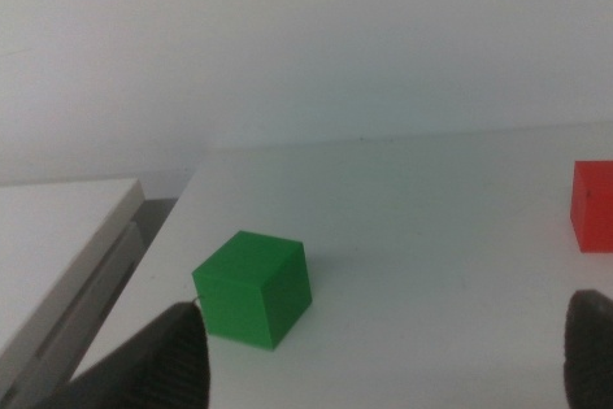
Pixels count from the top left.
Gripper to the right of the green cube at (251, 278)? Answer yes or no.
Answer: yes
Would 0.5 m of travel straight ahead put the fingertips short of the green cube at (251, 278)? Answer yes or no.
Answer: no
